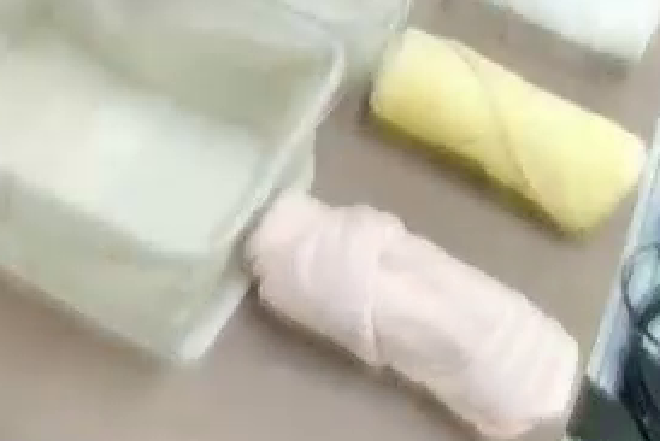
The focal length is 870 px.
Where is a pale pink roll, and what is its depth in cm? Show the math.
Position in the image: (369, 285)
Opposite edges: (388, 365), (452, 258)
Span in the image = √((452 - 388)² + (365 - 258)²) = 125 px
Physical span ≈ 8.4 cm
Distance = focal length · physical span / span in the image = 870 · 8.4 / 125 = 58.5 cm
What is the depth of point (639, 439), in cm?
78.5
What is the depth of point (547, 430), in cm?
61.9
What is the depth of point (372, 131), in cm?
72.7
